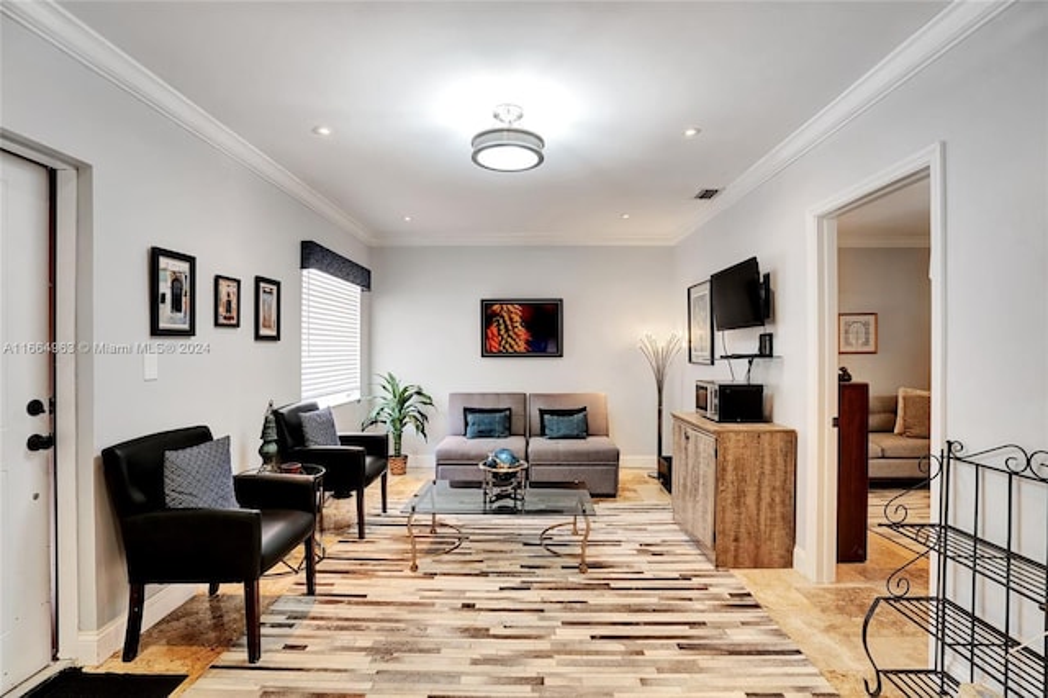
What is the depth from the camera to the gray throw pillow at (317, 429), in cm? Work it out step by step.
Opposite edges: (317, 409), (326, 446)
Physical size across the view: about 28.2 cm
Apparent size = sqrt((326 - 317)^2 + (446 - 409)^2) = 38 px
Focal length: about 530 px
Distance from the camera = focal length * physical size / apparent size = 530 * 28.2 / 38 = 393.3 cm
